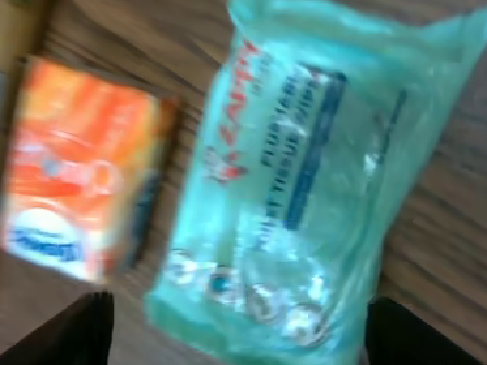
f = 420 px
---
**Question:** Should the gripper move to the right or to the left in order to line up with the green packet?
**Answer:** right

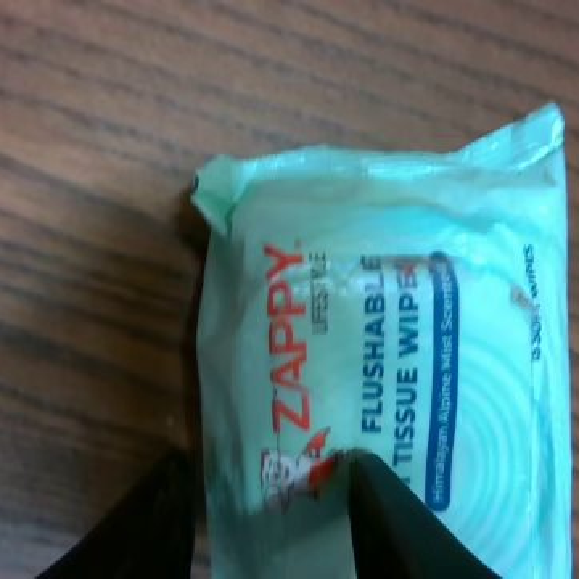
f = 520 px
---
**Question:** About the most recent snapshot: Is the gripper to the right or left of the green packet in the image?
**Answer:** left

